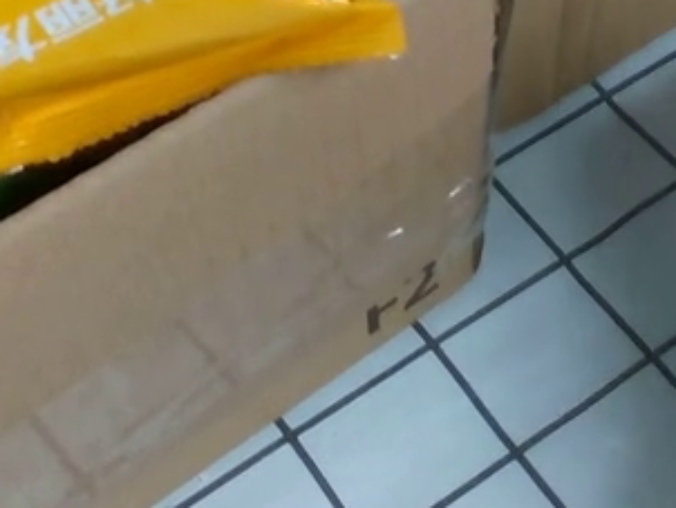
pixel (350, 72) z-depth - 267 mm.
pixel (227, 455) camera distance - 382 mm.
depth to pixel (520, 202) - 418 mm.
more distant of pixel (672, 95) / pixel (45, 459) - Pixel (672, 95).
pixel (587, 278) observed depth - 404 mm.
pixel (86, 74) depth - 245 mm.
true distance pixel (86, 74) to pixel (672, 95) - 245 mm.
